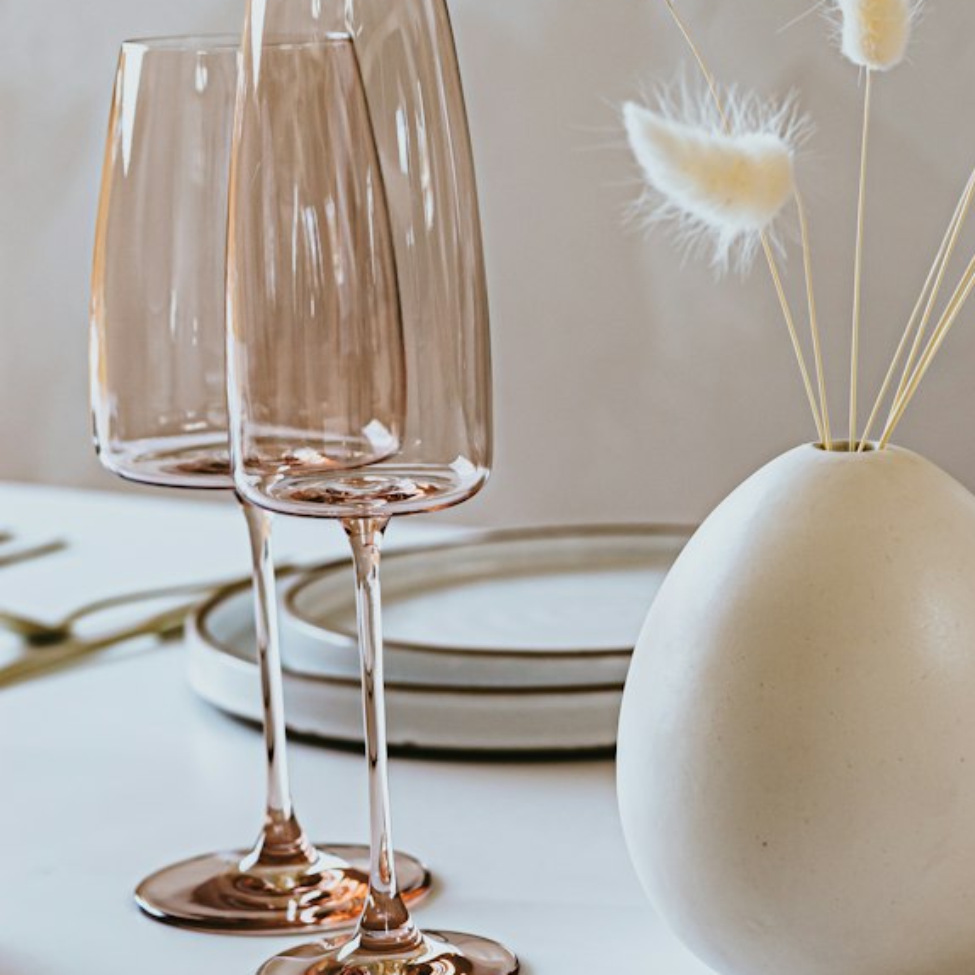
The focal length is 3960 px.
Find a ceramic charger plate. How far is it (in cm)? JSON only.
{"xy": [401, 698], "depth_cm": 106.5}
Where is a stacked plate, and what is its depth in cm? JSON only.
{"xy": [454, 641], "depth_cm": 116.7}
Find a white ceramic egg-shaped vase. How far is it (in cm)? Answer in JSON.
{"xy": [853, 738], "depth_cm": 85.4}
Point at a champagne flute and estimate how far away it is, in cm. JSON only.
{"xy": [357, 362], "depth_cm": 89.3}
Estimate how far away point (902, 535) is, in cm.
87.0
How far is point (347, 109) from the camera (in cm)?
89.2
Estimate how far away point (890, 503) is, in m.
0.873
